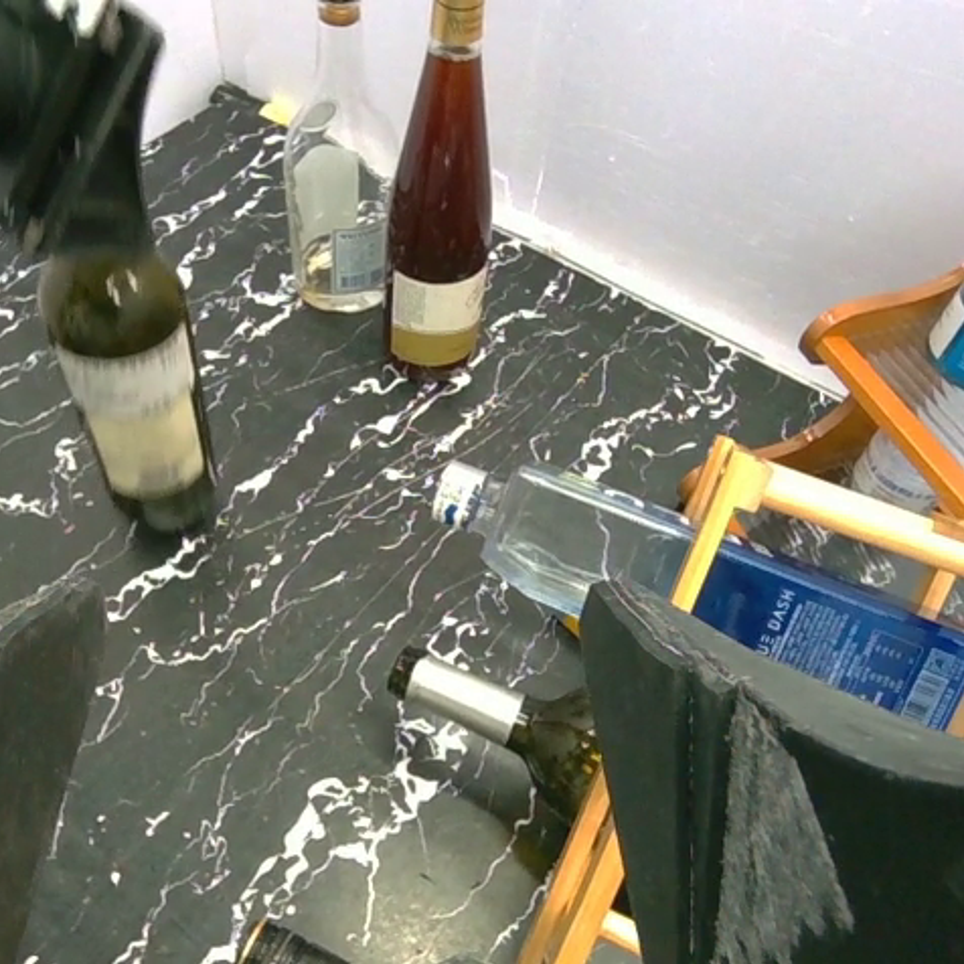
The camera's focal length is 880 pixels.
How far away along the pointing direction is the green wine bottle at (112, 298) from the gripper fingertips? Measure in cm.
25.3 cm.
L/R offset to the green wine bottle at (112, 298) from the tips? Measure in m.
0.119 m left.
